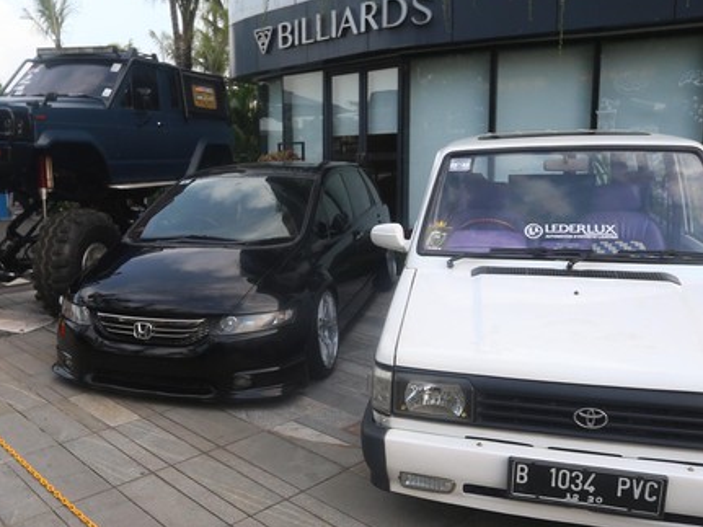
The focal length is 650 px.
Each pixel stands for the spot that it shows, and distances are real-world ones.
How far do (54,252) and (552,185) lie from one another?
4415 mm

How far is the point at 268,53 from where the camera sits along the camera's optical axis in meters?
11.6

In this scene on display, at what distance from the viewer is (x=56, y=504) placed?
10.3 feet

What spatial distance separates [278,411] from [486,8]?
23.0ft

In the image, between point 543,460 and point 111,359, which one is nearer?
point 543,460

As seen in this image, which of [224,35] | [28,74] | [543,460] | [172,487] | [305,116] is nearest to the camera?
[543,460]

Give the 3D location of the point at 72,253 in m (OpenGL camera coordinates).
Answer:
(-2.70, 0.10, -5.99)

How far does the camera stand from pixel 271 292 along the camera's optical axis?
14.6 ft

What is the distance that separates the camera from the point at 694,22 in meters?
8.66

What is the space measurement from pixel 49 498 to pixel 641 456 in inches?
108

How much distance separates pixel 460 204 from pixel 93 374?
2.74 m

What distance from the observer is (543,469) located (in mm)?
2663

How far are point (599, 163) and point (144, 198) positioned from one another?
6.12m

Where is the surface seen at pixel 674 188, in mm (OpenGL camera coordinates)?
(1725, 407, -3922)

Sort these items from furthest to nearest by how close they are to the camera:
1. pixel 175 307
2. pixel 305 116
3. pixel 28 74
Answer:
pixel 305 116
pixel 28 74
pixel 175 307

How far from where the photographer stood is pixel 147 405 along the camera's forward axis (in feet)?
14.7

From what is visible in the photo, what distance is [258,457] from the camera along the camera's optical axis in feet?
12.4

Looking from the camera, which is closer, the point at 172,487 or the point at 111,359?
the point at 172,487

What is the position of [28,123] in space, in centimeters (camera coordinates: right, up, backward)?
(-301, 131, -572)

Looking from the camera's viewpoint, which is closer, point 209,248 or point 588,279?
point 588,279

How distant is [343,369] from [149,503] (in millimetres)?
2370

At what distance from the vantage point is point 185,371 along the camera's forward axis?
420 cm

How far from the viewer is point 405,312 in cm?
319
